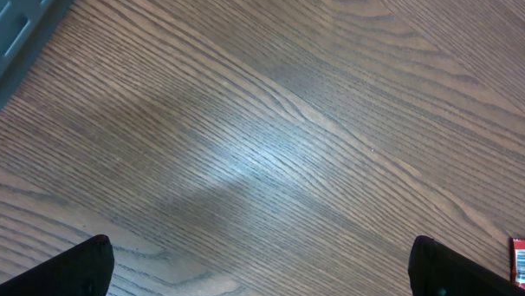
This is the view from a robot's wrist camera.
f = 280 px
**what correction lines the end effector up with the red packet at 519,273? horizontal and vertical
Answer in a sentence.**
Shift 10.8 in right and 6.7 in down.

**gripper pushed 2.5 in where it points... still short of the red packet at 519,273? Return a boolean.**
true

